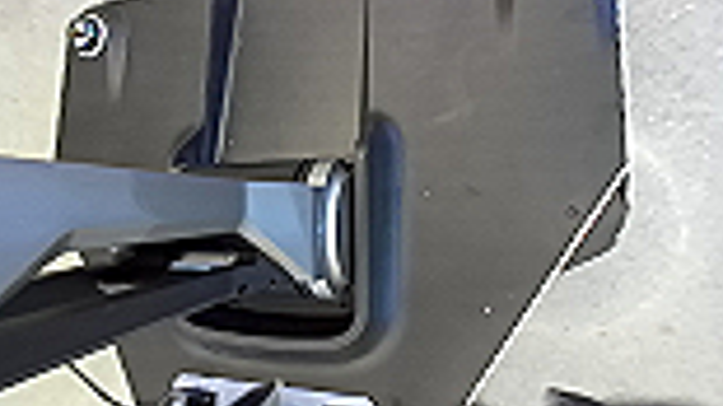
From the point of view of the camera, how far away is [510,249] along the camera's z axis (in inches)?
14.22

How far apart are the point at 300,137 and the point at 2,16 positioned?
934 millimetres

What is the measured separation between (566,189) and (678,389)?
45.2 cm

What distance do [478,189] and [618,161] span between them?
114 mm

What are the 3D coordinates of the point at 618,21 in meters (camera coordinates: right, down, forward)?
(0.219, -0.156, 0.365)

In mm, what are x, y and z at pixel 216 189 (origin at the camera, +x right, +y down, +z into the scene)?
(-81, -8, 235)

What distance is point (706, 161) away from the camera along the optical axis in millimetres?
580

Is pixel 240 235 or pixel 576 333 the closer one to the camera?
pixel 240 235

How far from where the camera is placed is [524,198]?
1.199 ft

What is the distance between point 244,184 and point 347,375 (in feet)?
0.708

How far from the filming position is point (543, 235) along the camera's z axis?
1.173 ft

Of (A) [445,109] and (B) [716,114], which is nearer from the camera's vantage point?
(A) [445,109]

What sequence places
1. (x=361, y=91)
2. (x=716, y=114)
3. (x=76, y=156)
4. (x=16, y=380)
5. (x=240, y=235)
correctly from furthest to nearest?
(x=716, y=114) > (x=76, y=156) > (x=361, y=91) > (x=240, y=235) > (x=16, y=380)

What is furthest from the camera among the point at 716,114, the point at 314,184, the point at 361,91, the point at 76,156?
the point at 716,114

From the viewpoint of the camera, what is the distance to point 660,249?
0.596 metres

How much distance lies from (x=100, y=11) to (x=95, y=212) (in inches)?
19.20

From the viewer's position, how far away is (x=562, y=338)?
635mm

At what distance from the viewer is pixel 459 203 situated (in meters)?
0.376

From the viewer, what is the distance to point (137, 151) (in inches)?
19.38

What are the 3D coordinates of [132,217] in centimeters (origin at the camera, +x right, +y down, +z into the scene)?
(-10.0, 0.6, 18.3)

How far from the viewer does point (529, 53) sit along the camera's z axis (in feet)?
1.252

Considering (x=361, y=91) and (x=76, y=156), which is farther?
(x=76, y=156)

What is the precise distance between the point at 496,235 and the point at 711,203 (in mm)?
418
